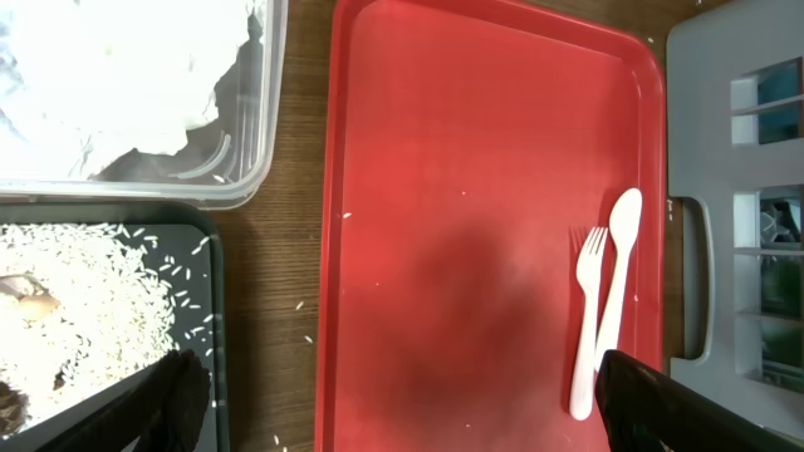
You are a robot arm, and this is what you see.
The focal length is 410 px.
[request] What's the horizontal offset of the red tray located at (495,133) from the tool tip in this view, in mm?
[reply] 72 millimeters to the right
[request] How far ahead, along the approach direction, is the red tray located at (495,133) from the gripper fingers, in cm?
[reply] Approximately 24.4 centimeters
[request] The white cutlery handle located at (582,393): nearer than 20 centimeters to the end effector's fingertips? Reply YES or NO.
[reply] NO
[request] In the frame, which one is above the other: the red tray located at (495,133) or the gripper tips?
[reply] The red tray located at (495,133)
